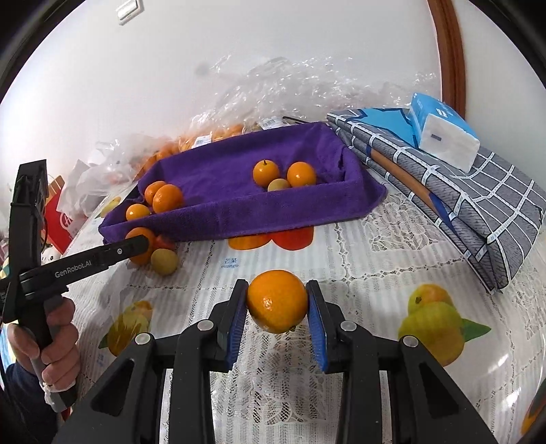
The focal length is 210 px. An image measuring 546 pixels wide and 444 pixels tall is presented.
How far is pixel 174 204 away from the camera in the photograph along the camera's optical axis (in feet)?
0.765

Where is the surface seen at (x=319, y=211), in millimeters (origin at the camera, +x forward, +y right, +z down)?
(184, 38, -19)

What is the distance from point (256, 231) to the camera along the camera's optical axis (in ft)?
0.648

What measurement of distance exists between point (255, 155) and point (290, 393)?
32.6 centimetres

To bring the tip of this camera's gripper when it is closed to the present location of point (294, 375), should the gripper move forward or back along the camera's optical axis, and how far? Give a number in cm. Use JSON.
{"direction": "back", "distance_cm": 2.6}

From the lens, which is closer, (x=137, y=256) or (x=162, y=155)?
(x=137, y=256)

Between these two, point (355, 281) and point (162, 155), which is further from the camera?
point (162, 155)

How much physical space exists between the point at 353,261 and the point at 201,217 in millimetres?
143

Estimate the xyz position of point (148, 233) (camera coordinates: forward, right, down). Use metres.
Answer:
(0.193, -0.136, 0.000)

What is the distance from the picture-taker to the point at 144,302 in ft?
0.543

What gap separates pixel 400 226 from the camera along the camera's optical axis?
171 millimetres

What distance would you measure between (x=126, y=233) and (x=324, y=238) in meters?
0.230

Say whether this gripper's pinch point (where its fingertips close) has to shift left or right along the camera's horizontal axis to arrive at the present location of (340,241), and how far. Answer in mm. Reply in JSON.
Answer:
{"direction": "right", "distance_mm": 54}

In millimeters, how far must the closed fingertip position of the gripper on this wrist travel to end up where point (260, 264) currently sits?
50

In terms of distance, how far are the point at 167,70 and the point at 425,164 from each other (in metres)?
0.596

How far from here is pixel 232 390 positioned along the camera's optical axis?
10.1 cm

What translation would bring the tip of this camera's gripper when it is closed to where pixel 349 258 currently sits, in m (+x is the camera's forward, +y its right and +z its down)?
(0.031, 0.057, -0.016)

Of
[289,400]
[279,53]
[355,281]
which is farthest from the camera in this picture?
[279,53]

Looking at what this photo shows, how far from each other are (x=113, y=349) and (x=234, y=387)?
4.93 inches

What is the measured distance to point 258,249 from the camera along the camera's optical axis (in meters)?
0.189

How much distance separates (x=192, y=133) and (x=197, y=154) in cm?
14.3

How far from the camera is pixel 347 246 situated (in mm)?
169

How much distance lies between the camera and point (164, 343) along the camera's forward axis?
2.70 inches

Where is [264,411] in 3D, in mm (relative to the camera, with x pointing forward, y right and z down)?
(89, -7, 103)

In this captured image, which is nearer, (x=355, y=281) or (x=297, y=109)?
(x=355, y=281)

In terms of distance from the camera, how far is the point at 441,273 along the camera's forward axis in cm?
12.7

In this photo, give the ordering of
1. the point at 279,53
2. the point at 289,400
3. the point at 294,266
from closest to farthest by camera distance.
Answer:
1. the point at 289,400
2. the point at 294,266
3. the point at 279,53
